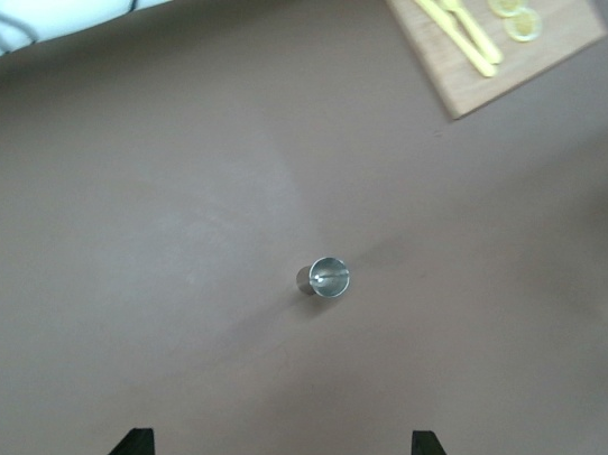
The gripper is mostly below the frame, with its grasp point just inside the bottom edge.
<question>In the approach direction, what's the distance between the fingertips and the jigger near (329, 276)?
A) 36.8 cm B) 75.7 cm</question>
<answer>A</answer>
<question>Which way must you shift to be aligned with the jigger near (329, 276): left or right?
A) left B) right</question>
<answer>B</answer>
